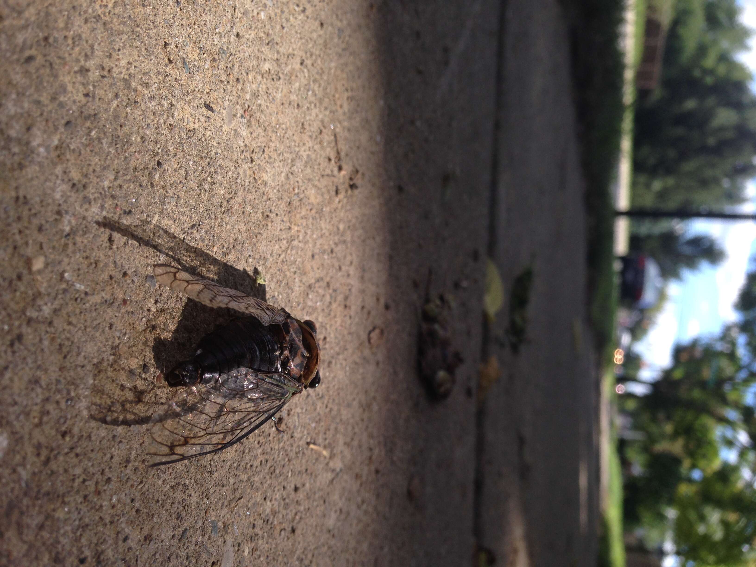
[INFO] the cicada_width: 0.048m
